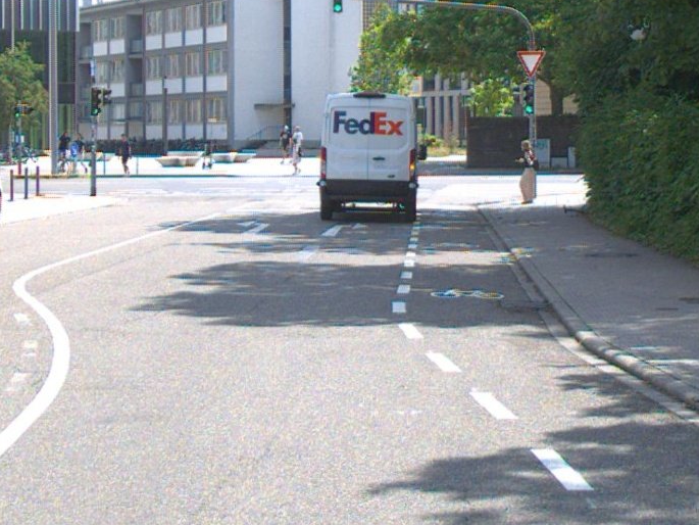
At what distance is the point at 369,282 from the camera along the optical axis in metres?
18.8

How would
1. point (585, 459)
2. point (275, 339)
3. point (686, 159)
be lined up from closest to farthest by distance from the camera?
point (585, 459), point (275, 339), point (686, 159)

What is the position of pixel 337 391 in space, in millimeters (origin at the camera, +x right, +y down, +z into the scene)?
(-75, 771, 10472)

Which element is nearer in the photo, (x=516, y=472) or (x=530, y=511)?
(x=530, y=511)

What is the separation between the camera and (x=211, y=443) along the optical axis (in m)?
8.62

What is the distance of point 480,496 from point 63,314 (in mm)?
8337

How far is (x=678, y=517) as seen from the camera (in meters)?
7.07

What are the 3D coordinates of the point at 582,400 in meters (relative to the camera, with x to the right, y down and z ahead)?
(1.41, 0.80, 10.07)

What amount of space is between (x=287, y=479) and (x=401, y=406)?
2247 mm

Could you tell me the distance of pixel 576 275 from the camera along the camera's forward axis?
19.4 m

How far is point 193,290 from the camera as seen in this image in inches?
692

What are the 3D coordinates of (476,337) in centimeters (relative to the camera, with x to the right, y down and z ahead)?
(103, 58, 1348)

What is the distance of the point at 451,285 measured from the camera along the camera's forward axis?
60.9 ft

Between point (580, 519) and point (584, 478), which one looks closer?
point (580, 519)

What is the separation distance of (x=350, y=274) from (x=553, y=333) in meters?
6.34

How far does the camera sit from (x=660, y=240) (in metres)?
24.8

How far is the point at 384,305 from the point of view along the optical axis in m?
16.0

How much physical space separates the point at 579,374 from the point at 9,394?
3.83 m

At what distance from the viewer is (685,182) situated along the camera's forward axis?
2204 centimetres

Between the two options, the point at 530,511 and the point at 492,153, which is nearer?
the point at 530,511

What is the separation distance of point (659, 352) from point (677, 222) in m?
11.3

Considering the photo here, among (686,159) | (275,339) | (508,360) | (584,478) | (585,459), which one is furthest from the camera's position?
(686,159)

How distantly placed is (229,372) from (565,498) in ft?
13.9
